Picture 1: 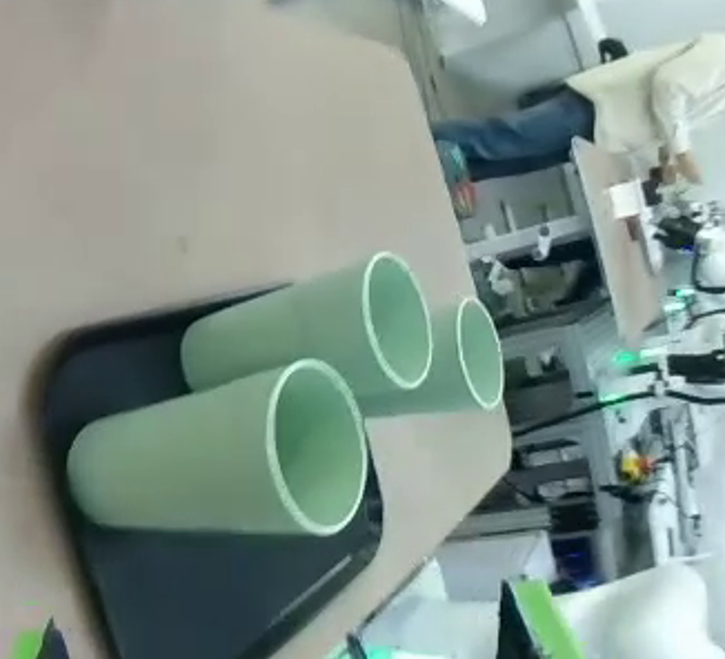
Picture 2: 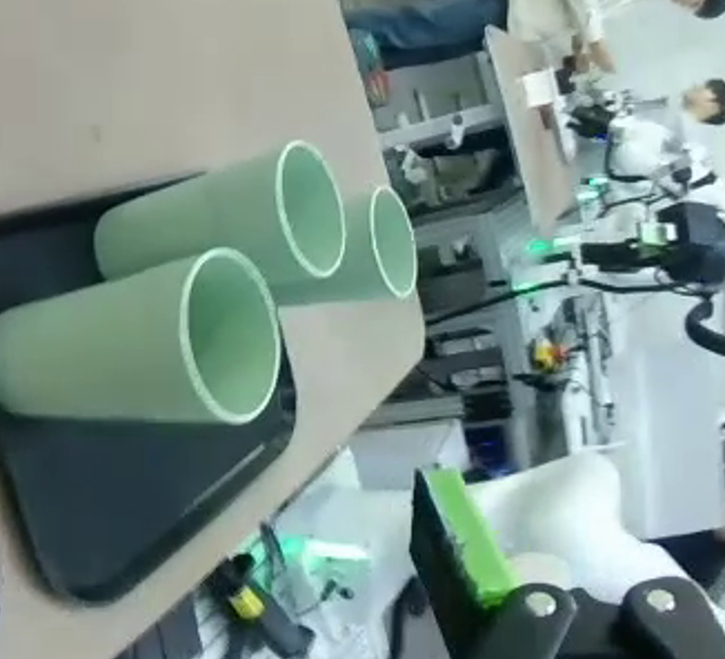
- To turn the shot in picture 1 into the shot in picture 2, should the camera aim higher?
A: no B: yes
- A: no
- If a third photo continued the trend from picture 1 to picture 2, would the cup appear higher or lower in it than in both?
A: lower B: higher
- B: higher
